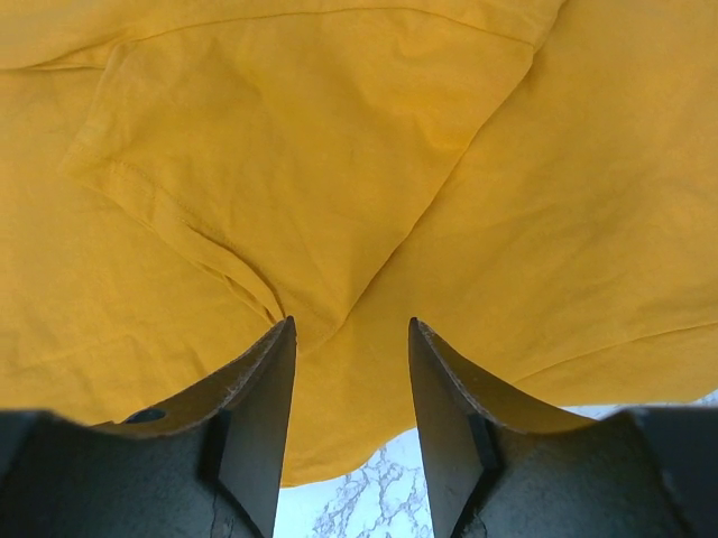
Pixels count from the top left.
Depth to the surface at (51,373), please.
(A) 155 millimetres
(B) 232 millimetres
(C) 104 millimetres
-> B
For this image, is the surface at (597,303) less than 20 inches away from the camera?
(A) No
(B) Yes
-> B
